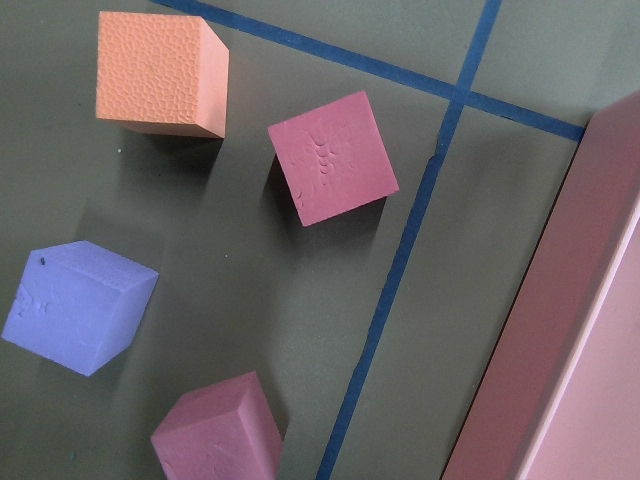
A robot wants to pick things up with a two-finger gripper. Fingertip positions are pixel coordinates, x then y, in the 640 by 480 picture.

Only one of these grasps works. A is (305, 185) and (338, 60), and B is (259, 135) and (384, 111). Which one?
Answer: B

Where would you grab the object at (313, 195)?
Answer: [[274, 185], [394, 140]]

